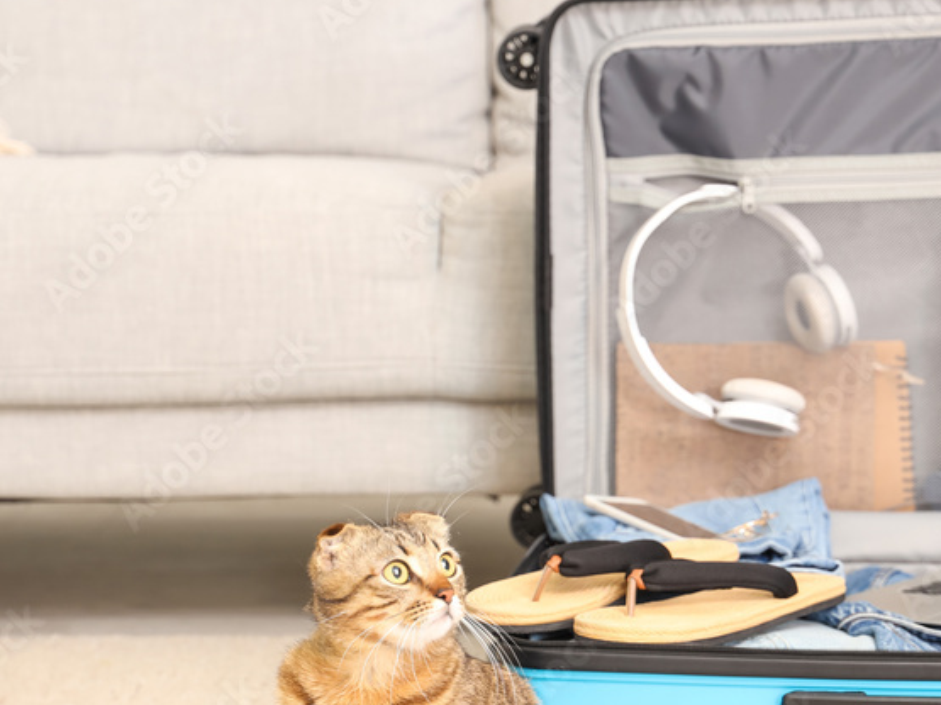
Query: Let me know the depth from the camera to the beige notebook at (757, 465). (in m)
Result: around 1.743 m
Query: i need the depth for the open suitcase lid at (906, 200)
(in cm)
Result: around 170.4 cm
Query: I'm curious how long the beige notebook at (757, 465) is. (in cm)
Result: around 27.1 cm
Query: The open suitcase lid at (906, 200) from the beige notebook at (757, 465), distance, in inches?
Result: around 10.8 in
